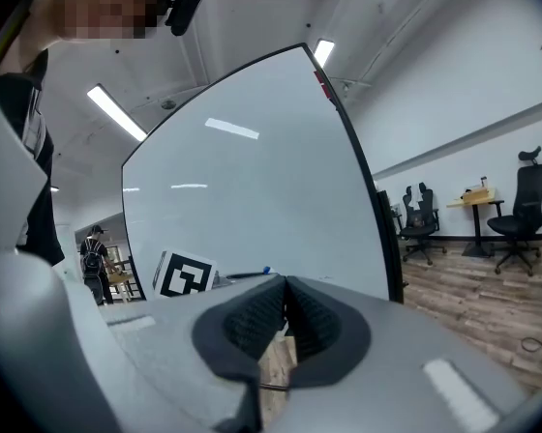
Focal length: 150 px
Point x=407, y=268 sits 1494 millimetres from the camera.
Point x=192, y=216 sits 484 millimetres from the camera.
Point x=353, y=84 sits 1843 millimetres from the camera.
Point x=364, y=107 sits 2170 millimetres from the camera.
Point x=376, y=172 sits 2481 millimetres from the camera.
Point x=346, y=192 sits 327 millimetres from the camera.
